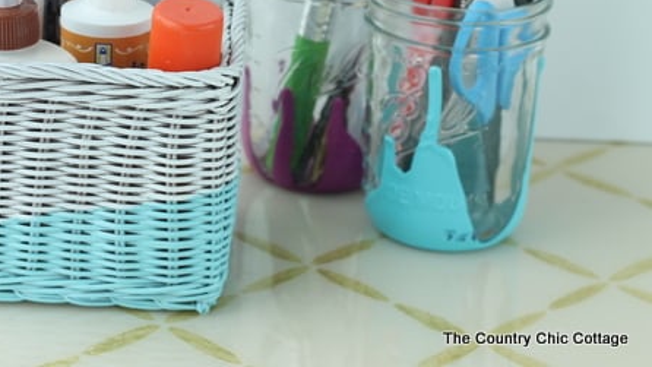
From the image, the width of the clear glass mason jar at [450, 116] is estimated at 3.5 in.
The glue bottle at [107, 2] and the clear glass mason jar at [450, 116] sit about 7.6 in from each other.
